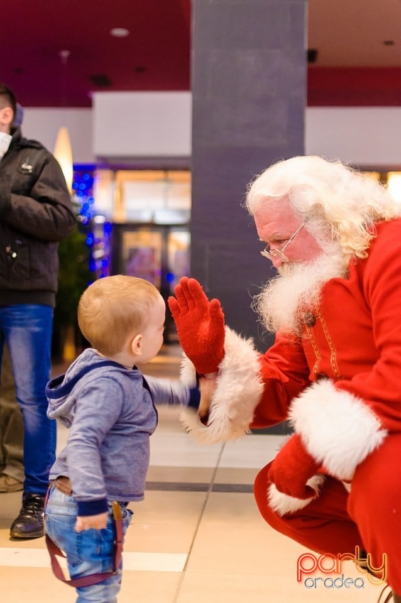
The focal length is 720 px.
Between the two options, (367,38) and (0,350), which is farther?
(367,38)

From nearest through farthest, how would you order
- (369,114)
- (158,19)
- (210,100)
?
(210,100) < (158,19) < (369,114)

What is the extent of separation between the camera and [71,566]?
1.64 meters

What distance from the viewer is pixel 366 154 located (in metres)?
10.5

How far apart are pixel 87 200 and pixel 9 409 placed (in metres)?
9.58

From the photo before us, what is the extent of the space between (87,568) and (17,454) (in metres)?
1.87

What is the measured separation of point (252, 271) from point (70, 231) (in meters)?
1.96

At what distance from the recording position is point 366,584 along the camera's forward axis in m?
2.27

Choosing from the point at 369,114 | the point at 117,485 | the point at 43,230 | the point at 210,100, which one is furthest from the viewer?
the point at 369,114

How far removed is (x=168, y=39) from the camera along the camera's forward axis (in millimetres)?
8305

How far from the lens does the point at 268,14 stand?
15.2 ft

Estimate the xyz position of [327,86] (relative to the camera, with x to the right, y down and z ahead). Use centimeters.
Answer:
(176, -298, 990)

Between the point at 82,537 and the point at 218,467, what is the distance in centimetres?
221

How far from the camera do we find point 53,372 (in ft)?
28.5

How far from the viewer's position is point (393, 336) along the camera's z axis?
148 cm

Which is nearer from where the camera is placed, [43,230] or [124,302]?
[124,302]

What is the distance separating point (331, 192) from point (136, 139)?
9.34 metres

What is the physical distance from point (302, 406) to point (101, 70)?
8.77 meters

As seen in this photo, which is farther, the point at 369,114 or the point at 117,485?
the point at 369,114

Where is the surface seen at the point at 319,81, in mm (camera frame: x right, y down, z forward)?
(1624, -2994, 9758)

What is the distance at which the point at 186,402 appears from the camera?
73.8 inches

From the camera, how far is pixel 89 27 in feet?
26.3

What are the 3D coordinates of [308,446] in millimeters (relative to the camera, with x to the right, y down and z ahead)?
(234, 314, 1554)
